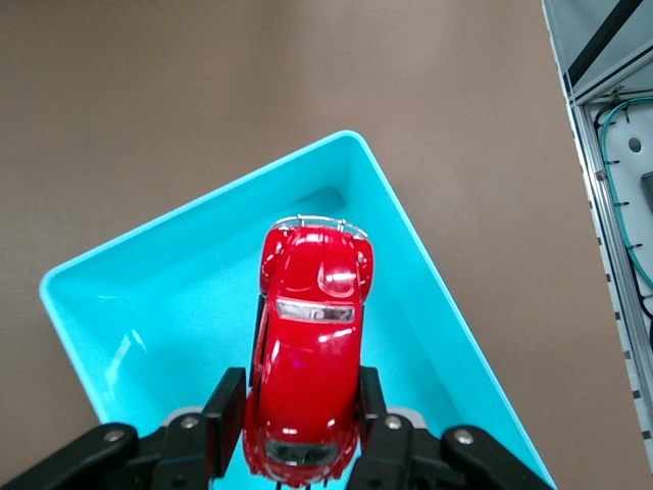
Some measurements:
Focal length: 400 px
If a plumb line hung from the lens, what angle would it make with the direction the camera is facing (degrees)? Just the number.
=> 9
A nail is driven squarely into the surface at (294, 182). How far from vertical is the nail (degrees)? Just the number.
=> 84
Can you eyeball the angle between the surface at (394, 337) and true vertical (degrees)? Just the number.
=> 89
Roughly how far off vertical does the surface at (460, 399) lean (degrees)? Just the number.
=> 4
